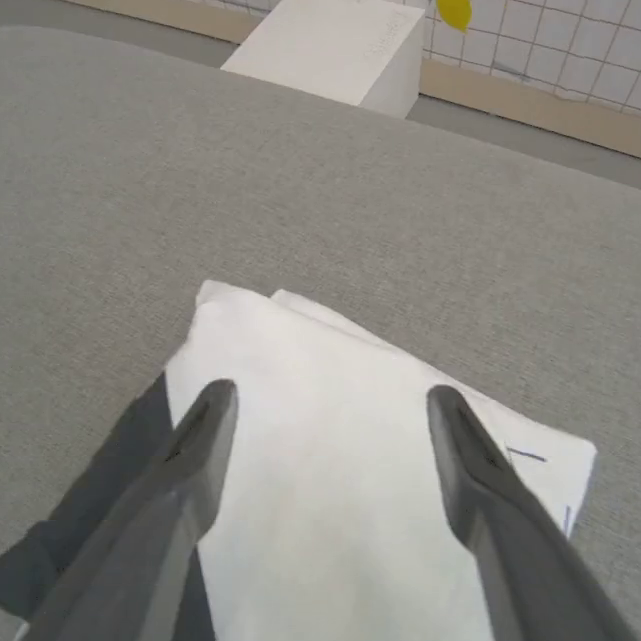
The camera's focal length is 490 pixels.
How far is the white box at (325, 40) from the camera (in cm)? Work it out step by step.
True size: about 25.1 cm
Edges: (260, 23), (419, 65)
Size in the image = sqrt((419 - 260)^2 + (65 - 23)^2) = 164 px
Depth = focal length * true size / size in the image = 490 * 25.1 / 164 = 75.0 cm
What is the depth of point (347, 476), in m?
0.20
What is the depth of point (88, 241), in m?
0.29
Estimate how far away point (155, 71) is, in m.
0.37
